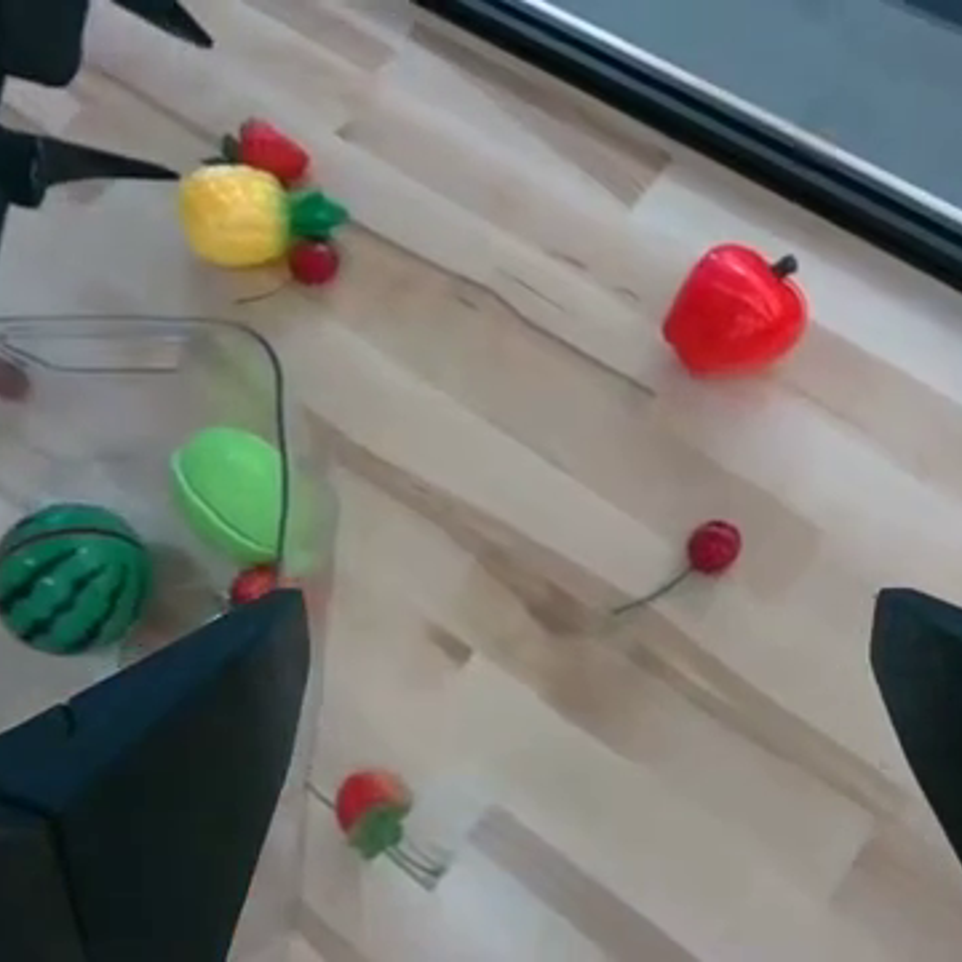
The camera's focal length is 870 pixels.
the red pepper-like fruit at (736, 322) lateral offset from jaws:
3.0 inches to the right
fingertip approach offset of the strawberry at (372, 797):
7.2 inches
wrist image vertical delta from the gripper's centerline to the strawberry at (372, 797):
7.3 inches down
